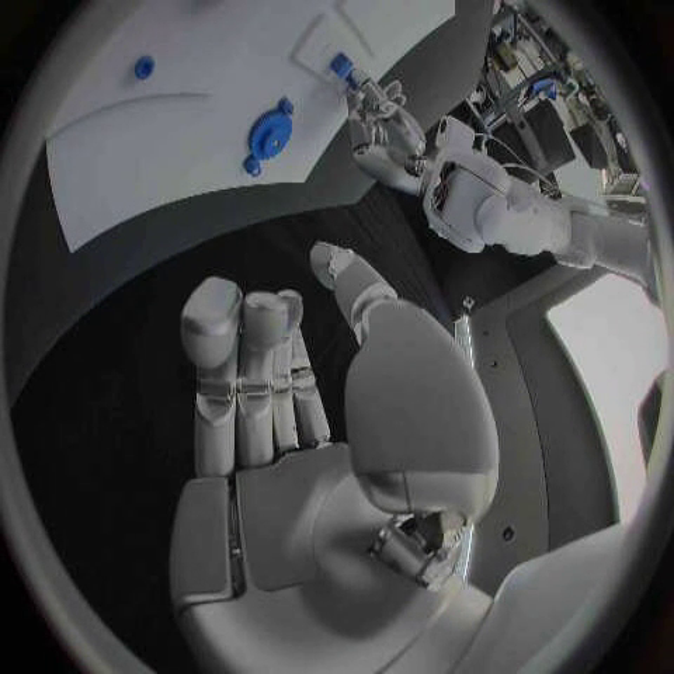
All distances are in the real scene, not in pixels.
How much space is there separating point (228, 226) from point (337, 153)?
260 millimetres

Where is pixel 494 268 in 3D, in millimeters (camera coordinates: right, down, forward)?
(2553, -849, 2230)

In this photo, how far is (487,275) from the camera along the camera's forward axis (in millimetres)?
2345

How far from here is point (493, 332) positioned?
2.208 meters

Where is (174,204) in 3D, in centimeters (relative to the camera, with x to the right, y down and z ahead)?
(-18.8, -12.7, 15.8)

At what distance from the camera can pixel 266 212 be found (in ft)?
1.139

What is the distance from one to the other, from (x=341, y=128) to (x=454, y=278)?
10.165 feet

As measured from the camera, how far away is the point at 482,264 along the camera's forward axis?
7.533 ft

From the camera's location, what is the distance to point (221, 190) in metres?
0.207

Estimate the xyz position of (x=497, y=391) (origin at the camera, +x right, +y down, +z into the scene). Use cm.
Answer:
(206.6, 54.2, 177.7)

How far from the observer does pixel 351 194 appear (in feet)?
2.074

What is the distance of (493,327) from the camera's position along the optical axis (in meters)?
2.243

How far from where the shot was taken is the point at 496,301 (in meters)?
2.400

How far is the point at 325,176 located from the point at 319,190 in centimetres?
4.7

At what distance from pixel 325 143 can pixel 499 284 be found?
3.439 meters

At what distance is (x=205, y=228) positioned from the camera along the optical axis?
9.45 inches
